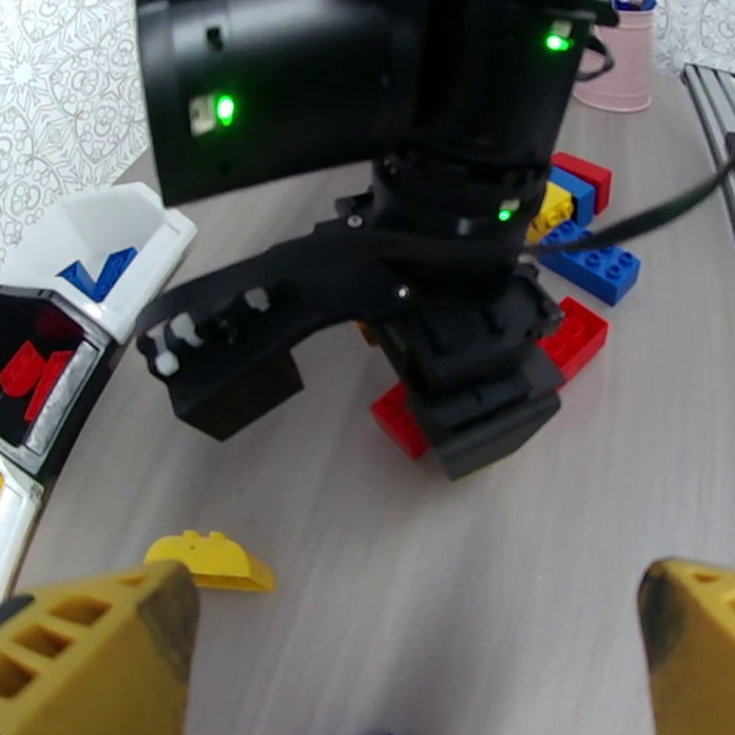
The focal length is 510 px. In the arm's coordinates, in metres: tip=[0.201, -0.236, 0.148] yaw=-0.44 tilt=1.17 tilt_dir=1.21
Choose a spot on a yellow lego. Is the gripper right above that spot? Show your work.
Yellow lego: at (220, 565)
Spot straight below the gripper: (467, 654)
Error right in the picture: about -0.112 m
Error up in the picture: about 0.036 m
Picture right, in the arm's axes = (cos(yaw), sin(yaw)) = (cos(-0.44), sin(-0.44)) = (0.905, -0.426)
Picture up, in the arm's axes = (-sin(yaw), cos(yaw)) = (0.426, 0.905)
Move = error right * picture right + error up * picture up = -0.112 * (0.905, -0.426) + 0.036 * (0.426, 0.905) = (-0.086, 0.080) m
Goal = tip + move = (0.201, -0.236) + (-0.086, 0.080) = (0.115, -0.156) m
Distance to move = sqrt((-0.086)^2 + 0.080^2) = 0.117 m
Lined up (within 0.02 m)? 0.117 >= 0.02, so no
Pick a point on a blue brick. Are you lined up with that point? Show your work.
Blue brick: at (584, 193)
Spot straight below the gripper: (467, 654)
Error right in the picture: about 0.104 m
Error up in the picture: about 0.271 m
Picture right, in the arm's axes = (cos(yaw), sin(yaw)) = (cos(-0.44), sin(-0.44)) = (0.905, -0.426)
Picture up, in the arm's axes = (-sin(yaw), cos(yaw)) = (0.426, 0.905)
Move = error right * picture right + error up * picture up = 0.104 * (0.905, -0.426) + 0.271 * (0.426, 0.905) = (0.210, 0.201) m
Goal = tip + move = (0.201, -0.236) + (0.210, 0.201) = (0.411, -0.035) m
Distance to move = sqrt(0.210^2 + 0.201^2) = 0.291 m
Lined up (within 0.02 m)? 0.291 >= 0.02, so no
